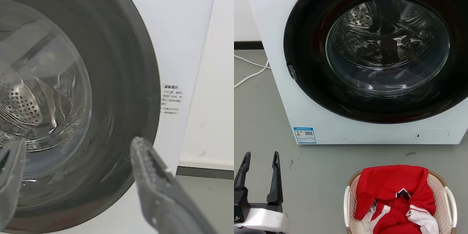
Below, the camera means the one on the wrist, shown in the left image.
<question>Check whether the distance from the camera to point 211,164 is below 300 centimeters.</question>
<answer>yes</answer>
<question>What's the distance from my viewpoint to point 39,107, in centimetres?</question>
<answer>47.6 centimeters</answer>
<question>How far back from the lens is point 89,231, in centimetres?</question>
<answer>53.9 centimeters</answer>
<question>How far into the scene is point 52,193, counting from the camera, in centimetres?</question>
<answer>46.1 centimeters</answer>
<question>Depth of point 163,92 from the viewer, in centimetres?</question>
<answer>43.7 centimeters</answer>
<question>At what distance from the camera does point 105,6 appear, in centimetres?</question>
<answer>34.1 centimeters</answer>
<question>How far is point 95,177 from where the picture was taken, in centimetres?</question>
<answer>43.9 centimeters</answer>
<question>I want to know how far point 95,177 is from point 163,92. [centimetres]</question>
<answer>17.2 centimeters</answer>
